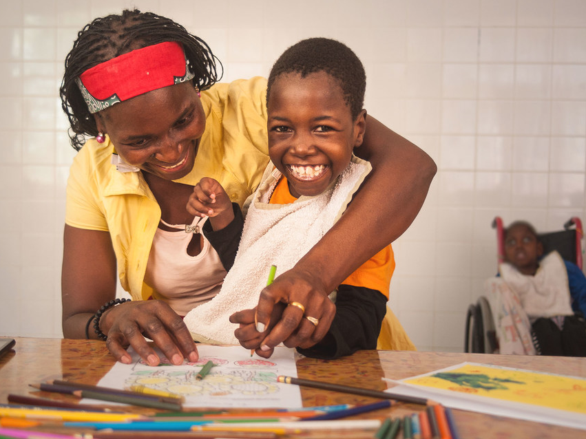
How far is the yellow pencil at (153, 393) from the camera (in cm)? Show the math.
Edges: (130, 387), (184, 398)
Actual size across the line of sight ≈ 6.7 cm
Size in pixels = √((184 − 130)² + (398 − 387)²) = 55 px
Focal length ≈ 570 px
Depth = focal length × actual size ÷ size in pixels = 570 × 6.7 ÷ 55 = 69.4 cm
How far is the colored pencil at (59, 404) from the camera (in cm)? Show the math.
Edges: (7, 398), (109, 409)
Actual size across the line of sight ≈ 11.4 cm
Size in pixels = √((109 − 7)² + (409 − 398)²) = 103 px
Depth = focal length × actual size ÷ size in pixels = 570 × 11.4 ÷ 103 = 63.1 cm
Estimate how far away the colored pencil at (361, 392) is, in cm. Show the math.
Edges: (276, 378), (429, 402)
Actual size across the line of sight ≈ 18.9 cm
Size in pixels = √((429 − 276)² + (402 − 378)²) = 155 px
Depth = focal length × actual size ÷ size in pixels = 570 × 18.9 ÷ 155 = 69.5 cm
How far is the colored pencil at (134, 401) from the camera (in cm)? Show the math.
Edges: (72, 393), (182, 406)
Actual size across the line of sight ≈ 12.4 cm
Size in pixels = √((182 − 72)² + (406 − 393)²) = 111 px
Depth = focal length × actual size ÷ size in pixels = 570 × 12.4 ÷ 111 = 63.7 cm
